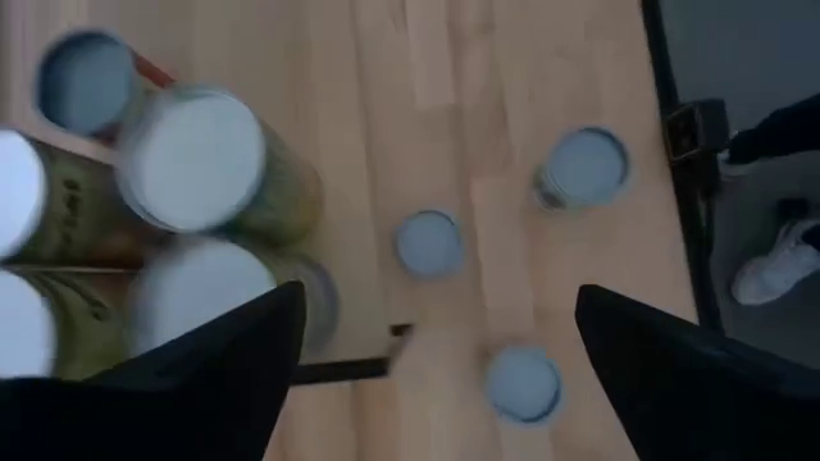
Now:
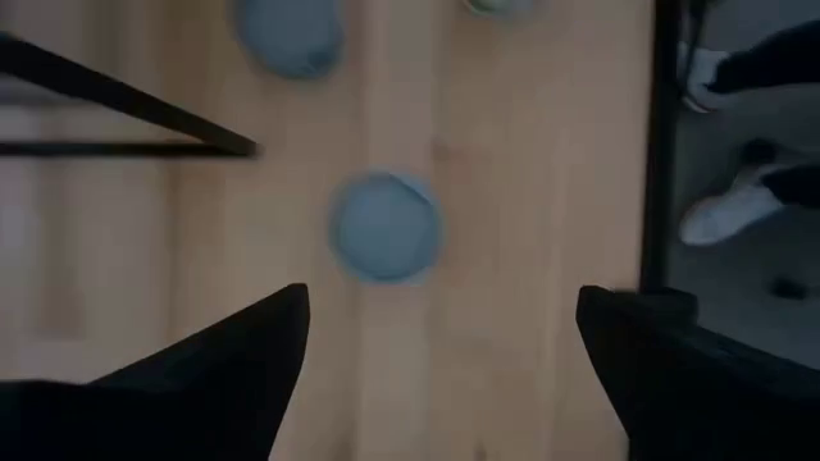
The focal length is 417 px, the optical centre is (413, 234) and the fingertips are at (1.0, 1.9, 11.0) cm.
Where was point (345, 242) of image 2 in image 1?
[500, 401]
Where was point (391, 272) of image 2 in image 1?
[533, 413]
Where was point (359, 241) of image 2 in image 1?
[509, 398]
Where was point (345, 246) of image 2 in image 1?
[500, 403]
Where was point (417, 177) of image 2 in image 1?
[527, 339]
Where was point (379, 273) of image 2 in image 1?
[525, 416]
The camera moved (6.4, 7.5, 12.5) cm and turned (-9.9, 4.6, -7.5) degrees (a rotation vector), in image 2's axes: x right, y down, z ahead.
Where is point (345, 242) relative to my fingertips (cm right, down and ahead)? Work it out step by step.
Same point in image 1: (500, 401)
Lens distortion: small
With the camera's turn undone = (500, 401) rotated by (9.9, -4.6, 7.5) degrees = (445, 328)
Disparity in x = 445 − 345 = 100 px
Pixels from centre = 445 − 413 = 32 px
Depth = (focal length × move right − pixels from centre × move ahead) / disparity = (417 × 6.4 − 32 × 12.5) / 100 = (2668.8 − 400) / 100 = 2268.8 / 100 = 22.7 cm
Right of the camera = (x − centre x) × depth / focal length = (345 − 413) × 22.7 / 417 = -3.7 cm
Down from the camera = (y − centre y) × depth / focal length = (242 − 234) × 22.7 / 417 = 0.4 cm
From the fingertips = (right, down, depth) − fingertips = (-3.7, 0.4, 22.7) − (1.0, 1.9, 11.0) = (-4.7, -1.5, 11.7) cm
Is that point where the fingertips would close? no
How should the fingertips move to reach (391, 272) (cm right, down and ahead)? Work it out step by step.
Same point in image 1: (533, 413)
Lens distortion: small
With the camera's turn undone = (533, 413) rotated by (9.9, -4.6, 7.5) degrees = (474, 341)
Disparity in x = 474 − 391 = 83 px
Pixels from centre = 474 − 413 = 61 px
Depth = (focal length × move right − pixels from centre × move ahead) / disparity = (417 × 6.4 − 61 × 12.5) / 83 = (2668.8 − 762.5) / 83 = 1906.3 / 83 = 23.0 cm
Right of the camera = (x − centre x) × depth / focal length = (391 − 413) × 23.0 / 417 = -1.2 cm
Down from the camera = (y − centre y) × depth / focal length = (272 − 234) × 23.0 / 417 = 2.1 cm
From the fingertips = (right, down, depth) − fingertips = (-1.2, 2.1, 23.0) − (1.0, 1.9, 11.0) = (-2.2, 0.2, 12.0) cm
Is that point where the fingertips would close? no
